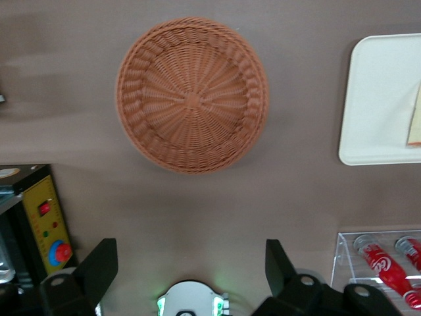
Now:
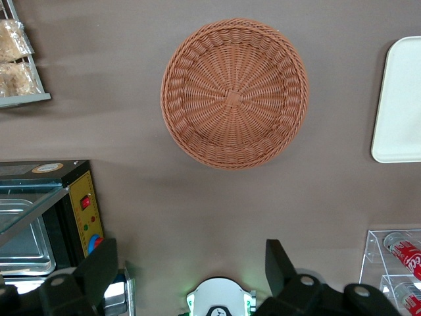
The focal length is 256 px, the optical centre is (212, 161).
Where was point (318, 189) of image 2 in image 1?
[286, 192]
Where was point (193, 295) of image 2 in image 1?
[163, 299]
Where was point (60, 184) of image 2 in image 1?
[11, 192]
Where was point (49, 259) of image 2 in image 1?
[8, 267]
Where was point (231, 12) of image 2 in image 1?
[188, 9]
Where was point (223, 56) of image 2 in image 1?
[181, 56]
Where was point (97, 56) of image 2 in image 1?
[50, 56]
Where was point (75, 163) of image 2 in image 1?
[32, 168]
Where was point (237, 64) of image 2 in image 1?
[196, 64]
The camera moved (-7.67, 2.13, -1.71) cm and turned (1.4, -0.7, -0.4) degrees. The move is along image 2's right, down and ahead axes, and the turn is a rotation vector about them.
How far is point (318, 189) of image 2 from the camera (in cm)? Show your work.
In image 1: (286, 192)
Lens distortion: small
Without the rotation = (286, 192) rotated by (-1.4, 0.7, 0.4) degrees = (289, 199)
Parallax in x = 289 - 318 = -29 px
Pixels from centre = 289 - 212 = 77 px
Depth = (focal length · move right - pixels from centre · move ahead) / parallax = (256 · (-7.67) - 77 · (-1.71)) / (-29) = (-1963.52 - (-131.67)) / (-29) = -1831.85 / (-29) = 63.2 cm
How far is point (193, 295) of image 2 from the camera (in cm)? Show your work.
In image 1: (163, 299)
Lens distortion: small
Without the rotation = (163, 299) rotated by (-1.4, 0.7, 0.4) degrees = (165, 307)
Parallax in x = 165 - 193 = -28 px
Pixels from centre = 165 - 212 = -47 px
Depth = (focal length · move right - pixels from centre · move ahead) / parallax = (256 · (-7.67) - (-47) · (-1.71)) / (-28) = (-1963.52 - 80.37) / (-28) = -2043.89 / (-28) = 73.0 cm
